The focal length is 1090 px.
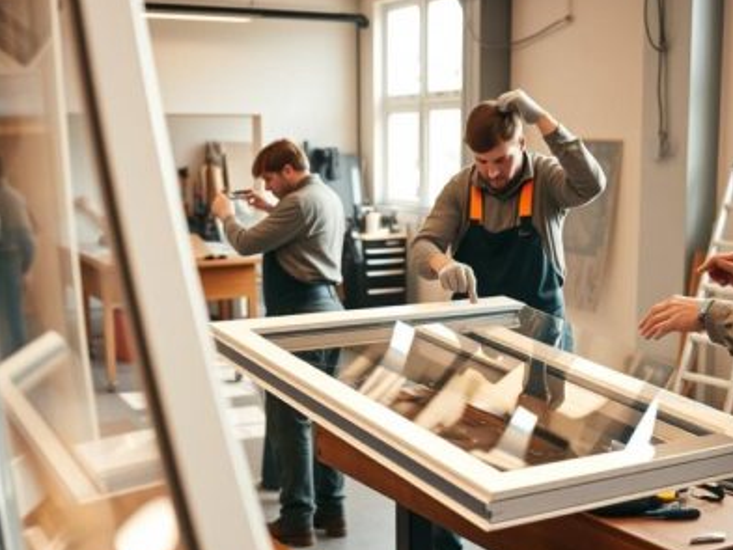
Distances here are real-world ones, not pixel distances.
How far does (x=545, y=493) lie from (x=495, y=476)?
0.28 ft

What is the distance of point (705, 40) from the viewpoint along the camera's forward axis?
6.16 meters

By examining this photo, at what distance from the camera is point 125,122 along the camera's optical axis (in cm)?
47

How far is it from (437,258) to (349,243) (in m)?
6.18

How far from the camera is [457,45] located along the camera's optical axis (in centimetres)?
974

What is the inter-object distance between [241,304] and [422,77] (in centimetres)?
288

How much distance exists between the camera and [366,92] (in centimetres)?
1126

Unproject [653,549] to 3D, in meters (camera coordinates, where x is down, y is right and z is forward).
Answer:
(0.51, 0.54, 2.01)

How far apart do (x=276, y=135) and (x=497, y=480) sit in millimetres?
9617

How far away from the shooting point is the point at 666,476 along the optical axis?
185 cm

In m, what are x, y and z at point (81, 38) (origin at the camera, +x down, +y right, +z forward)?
(-0.10, -0.12, 0.48)

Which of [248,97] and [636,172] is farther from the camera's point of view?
[248,97]

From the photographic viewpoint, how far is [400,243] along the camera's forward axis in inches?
391

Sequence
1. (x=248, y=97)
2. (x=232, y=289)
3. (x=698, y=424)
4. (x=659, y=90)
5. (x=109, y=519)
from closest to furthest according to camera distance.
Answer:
(x=109, y=519), (x=698, y=424), (x=659, y=90), (x=232, y=289), (x=248, y=97)

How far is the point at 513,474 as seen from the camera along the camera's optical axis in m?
1.76

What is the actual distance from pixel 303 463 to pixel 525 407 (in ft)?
7.42

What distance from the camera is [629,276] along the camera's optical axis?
7.11 meters

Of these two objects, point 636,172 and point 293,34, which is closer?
point 636,172

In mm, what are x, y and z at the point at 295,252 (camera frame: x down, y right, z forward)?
(-91, -288, 4498)

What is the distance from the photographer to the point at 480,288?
12.0 feet

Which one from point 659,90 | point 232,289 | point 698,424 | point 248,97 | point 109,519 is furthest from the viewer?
point 248,97

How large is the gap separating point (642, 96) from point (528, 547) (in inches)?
190

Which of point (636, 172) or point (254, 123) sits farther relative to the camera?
point (254, 123)
